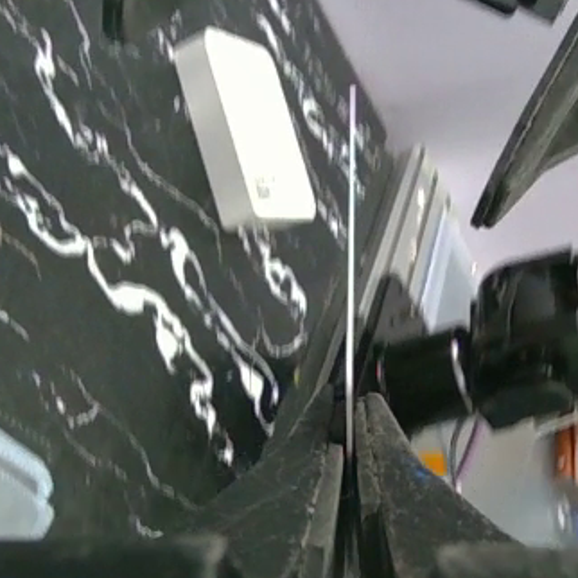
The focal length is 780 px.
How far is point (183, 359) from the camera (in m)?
0.351
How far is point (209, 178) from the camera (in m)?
0.409
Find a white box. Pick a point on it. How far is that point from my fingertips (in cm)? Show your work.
Where the fingertips would meet: pixel (348, 403), depth ≈ 14.9 cm
White box: pixel (225, 65), depth ≈ 41.6 cm
Forward = object depth - fingertip depth = 41.6 - 14.9 = 26.7 cm
Right of the fingertips ≈ -7.1 cm
Down from the fingertips ≈ -14.9 cm
Total distance = sqrt(forward^2 + right^2 + down^2) = sqrt(26.7^2 + (-7.1)^2 + (-14.9)^2) = 31.4 cm
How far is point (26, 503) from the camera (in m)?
0.231
